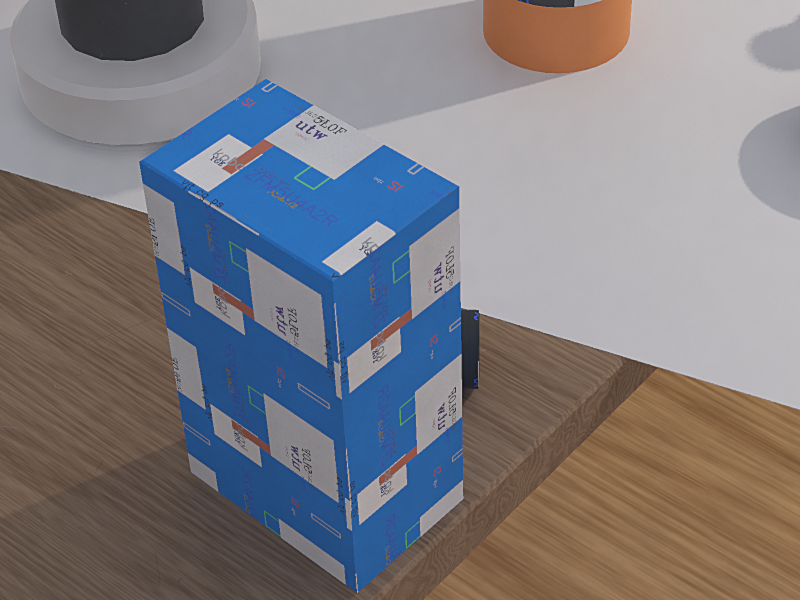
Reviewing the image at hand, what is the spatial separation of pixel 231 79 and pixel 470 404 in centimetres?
22.8

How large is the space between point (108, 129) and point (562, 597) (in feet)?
2.598

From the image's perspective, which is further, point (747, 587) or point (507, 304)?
point (747, 587)

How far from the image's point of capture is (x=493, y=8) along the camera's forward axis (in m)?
0.930

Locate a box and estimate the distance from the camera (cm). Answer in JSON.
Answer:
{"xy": [313, 326], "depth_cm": 61.5}

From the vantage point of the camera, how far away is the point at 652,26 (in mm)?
960

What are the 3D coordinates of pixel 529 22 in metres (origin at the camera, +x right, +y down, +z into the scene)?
(0.064, -0.137, 0.917)

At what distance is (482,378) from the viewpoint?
0.783 meters

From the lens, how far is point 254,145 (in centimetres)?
64.0

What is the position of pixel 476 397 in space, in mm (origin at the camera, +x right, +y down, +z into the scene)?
(32, 41, 775)

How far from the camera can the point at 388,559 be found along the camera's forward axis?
0.710 metres

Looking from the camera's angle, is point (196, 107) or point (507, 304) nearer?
point (507, 304)

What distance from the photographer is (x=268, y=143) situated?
25.23 inches

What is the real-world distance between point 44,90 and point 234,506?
0.262 metres

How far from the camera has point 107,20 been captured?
879 millimetres

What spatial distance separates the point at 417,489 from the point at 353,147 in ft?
0.463

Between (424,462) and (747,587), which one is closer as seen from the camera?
(424,462)

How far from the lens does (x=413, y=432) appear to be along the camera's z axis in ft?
2.224
